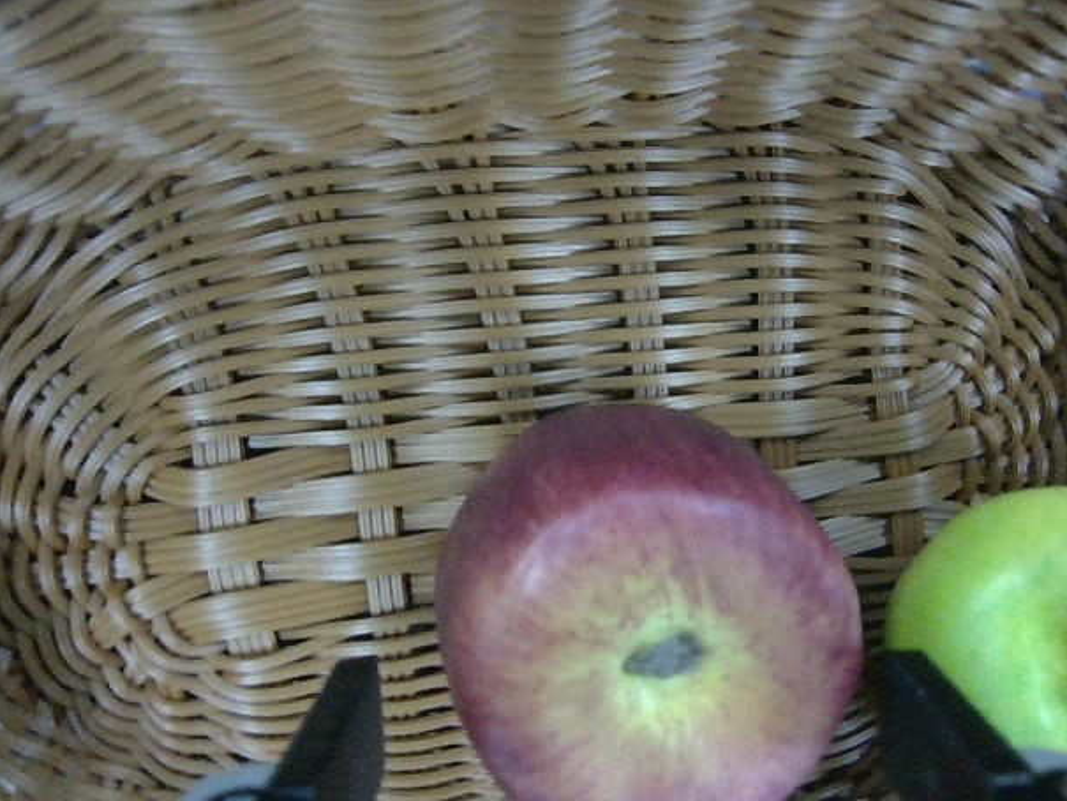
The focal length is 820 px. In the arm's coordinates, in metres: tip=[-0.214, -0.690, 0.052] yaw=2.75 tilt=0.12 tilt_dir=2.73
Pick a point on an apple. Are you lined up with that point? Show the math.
Apple: pixel (649, 606)
Where the gripper would land: (624, 672)
Offset right in the picture ≈ -0.002 m
Offset up in the picture ≈ 0.025 m
Picture right, in the arm's axes = (cos(yaw), sin(yaw)) = (cos(2.75), sin(2.75)) = (-0.924, 0.382)
Picture up, in the arm's axes = (-sin(yaw), cos(yaw)) = (-0.382, -0.924)
Move = offset right · picture right + offset up · picture up = -0.002 · (-0.924, 0.382) + 0.025 · (-0.382, -0.924) = (-0.008, -0.024) m
New position = tip + move = (-0.214, -0.690) + (-0.008, -0.024) = (-0.222, -0.714) m
Distance to move = √((-0.008)² + (-0.024)²) = 0.025 m
Lined up (within 0.02 m)? 0.025 ≥ 0.02, so no
